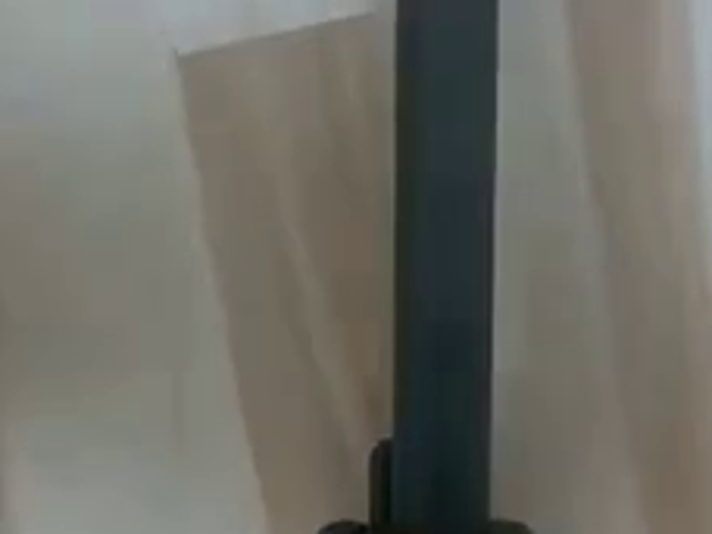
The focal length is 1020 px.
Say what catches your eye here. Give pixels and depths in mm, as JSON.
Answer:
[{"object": "slim black pen", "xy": [445, 198], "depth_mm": 104}]

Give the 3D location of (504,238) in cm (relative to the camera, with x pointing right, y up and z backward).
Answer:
(1.6, 0.3, -11.4)

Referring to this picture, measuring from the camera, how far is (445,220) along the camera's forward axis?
0.340 ft

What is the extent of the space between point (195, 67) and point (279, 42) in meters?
0.01

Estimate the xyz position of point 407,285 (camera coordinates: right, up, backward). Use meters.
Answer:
(0.005, -0.002, -0.104)

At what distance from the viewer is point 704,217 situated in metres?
0.11

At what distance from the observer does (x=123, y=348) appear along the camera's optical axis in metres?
0.12

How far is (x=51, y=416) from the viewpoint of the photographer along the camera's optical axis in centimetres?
12.3

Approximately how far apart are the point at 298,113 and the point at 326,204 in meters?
0.01

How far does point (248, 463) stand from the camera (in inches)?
4.73

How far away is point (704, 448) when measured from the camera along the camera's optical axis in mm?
113

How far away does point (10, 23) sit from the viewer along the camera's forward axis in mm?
119

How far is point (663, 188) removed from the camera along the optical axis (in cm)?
11.1

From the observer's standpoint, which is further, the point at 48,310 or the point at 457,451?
the point at 48,310

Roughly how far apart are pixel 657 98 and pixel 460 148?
23mm
